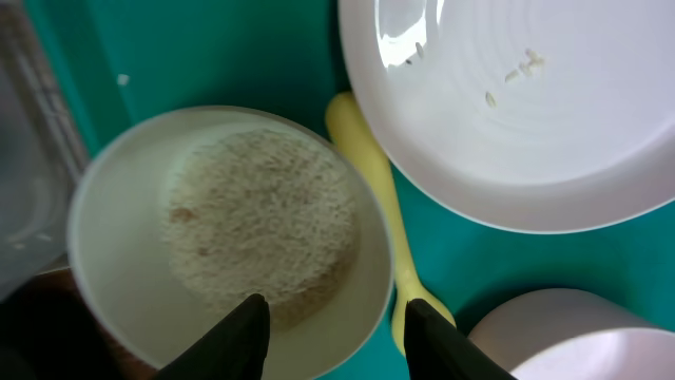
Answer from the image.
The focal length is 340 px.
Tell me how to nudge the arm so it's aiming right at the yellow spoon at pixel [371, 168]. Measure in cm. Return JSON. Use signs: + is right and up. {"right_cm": 1.6, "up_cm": 1.2}
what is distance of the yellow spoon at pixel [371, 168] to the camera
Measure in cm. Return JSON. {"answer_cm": 15.9}
